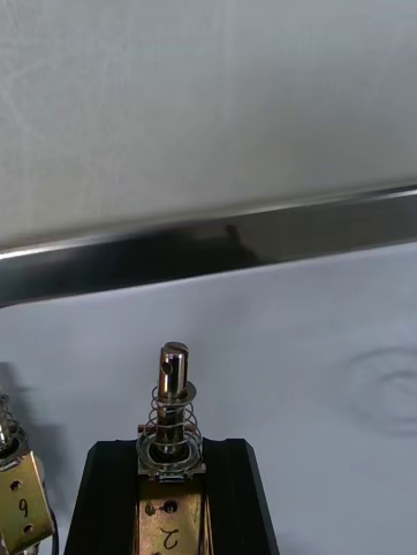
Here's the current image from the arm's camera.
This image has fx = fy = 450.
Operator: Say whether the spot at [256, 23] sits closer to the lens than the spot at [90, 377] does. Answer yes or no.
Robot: Yes.
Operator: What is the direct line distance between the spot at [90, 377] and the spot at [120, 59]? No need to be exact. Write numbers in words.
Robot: Eight centimetres.
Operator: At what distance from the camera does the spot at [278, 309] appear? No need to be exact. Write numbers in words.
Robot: Thirteen centimetres.
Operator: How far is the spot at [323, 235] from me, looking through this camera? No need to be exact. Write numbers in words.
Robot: Thirteen centimetres.
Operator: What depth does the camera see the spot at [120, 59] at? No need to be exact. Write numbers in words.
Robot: Ten centimetres.
